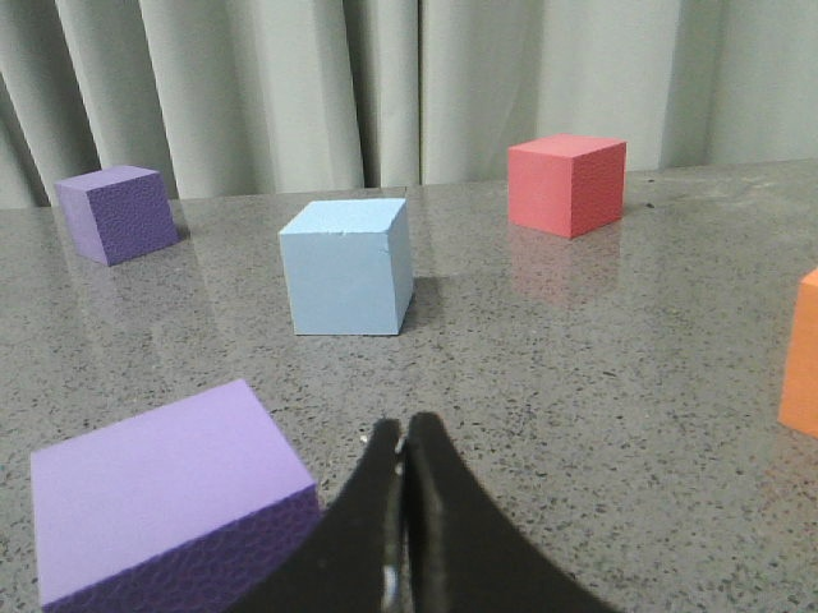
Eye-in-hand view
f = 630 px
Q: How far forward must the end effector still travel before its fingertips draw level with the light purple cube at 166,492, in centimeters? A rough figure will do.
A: 3
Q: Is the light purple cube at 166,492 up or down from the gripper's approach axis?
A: down
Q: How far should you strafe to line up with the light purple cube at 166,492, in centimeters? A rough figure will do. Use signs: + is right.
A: -6
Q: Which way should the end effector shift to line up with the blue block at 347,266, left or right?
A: left
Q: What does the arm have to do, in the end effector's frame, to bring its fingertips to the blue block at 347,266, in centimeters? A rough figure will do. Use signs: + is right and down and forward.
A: -4, 3, 22
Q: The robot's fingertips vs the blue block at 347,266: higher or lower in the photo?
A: lower
